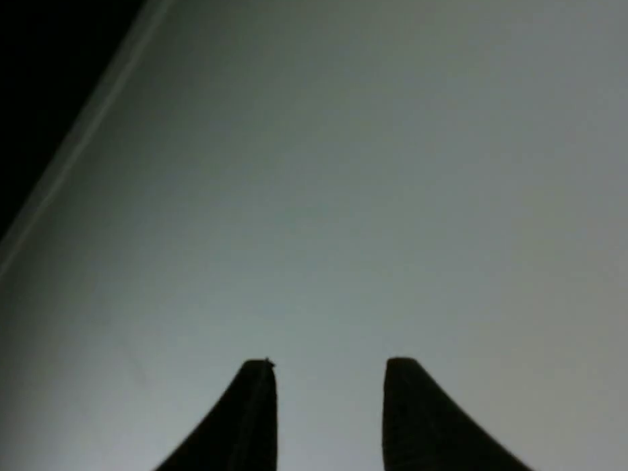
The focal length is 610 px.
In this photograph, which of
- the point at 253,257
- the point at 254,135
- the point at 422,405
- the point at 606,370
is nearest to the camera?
the point at 422,405

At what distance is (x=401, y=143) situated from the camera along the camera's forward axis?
1.701 ft

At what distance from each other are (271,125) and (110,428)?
33.1 centimetres

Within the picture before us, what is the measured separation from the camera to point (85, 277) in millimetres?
672

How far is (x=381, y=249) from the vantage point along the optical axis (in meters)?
0.495

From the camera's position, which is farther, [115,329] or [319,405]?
[115,329]

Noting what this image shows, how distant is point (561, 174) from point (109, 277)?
45.7 cm

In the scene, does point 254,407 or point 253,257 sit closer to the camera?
point 254,407

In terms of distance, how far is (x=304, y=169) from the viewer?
56.2cm

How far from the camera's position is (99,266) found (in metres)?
0.668

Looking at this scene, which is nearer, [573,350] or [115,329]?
[573,350]

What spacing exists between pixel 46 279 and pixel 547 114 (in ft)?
1.840

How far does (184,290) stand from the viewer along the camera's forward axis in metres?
0.590

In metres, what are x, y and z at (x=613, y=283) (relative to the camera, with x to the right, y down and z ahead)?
(0.197, 0.032, 0.405)

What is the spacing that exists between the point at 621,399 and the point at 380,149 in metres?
0.265

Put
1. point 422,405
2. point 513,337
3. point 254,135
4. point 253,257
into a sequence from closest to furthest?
point 422,405, point 513,337, point 253,257, point 254,135

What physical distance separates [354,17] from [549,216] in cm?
28.1

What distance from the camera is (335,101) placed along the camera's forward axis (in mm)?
571

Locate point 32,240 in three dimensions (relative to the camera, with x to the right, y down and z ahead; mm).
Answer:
(-343, 6, 746)

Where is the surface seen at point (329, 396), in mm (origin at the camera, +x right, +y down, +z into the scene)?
(12, 126, 476)

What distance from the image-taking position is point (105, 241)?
675 mm

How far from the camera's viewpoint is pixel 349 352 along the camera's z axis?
1.572 feet

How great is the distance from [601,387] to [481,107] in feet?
0.751
